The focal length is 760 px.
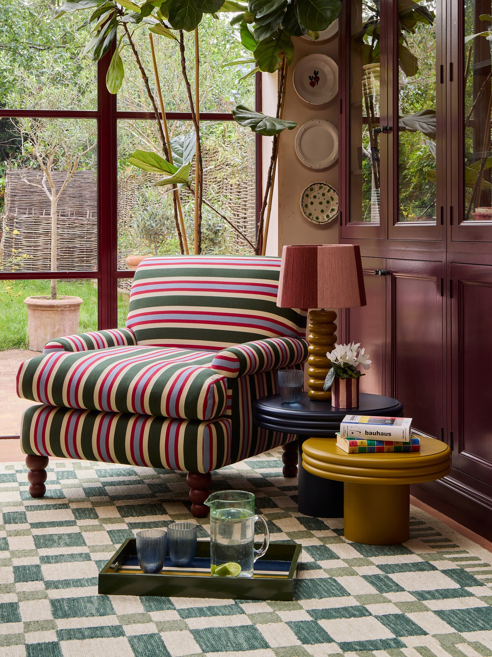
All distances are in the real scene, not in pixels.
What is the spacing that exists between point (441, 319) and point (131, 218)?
205cm

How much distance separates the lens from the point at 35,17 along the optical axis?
3.94 meters

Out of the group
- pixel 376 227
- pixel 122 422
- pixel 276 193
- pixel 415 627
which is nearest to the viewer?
pixel 415 627

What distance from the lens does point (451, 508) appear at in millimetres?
2707

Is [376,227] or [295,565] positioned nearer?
[295,565]

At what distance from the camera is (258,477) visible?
10.5ft

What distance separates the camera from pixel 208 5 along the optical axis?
11.2ft

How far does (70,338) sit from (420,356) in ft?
4.56

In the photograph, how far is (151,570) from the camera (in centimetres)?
201

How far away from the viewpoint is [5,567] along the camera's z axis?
2229 mm

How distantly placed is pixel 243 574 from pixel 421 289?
139 cm

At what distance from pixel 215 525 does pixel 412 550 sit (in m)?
0.75

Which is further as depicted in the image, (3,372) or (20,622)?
(3,372)

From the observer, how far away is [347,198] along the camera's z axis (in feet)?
12.1

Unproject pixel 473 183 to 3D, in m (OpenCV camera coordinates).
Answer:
(0.75, -0.48, 2.53)

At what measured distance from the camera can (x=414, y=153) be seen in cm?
294

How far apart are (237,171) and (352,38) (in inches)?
40.8

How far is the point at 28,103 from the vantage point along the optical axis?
3.96 meters

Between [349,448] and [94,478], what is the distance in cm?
131

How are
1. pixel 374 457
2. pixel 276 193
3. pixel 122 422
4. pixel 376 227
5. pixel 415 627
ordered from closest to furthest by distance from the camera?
1. pixel 415 627
2. pixel 374 457
3. pixel 122 422
4. pixel 376 227
5. pixel 276 193

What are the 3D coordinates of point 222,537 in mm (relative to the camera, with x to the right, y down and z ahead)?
(-61, 531, 1937)

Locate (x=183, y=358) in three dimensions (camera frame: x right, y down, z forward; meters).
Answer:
(-0.24, 0.11, 2.94)
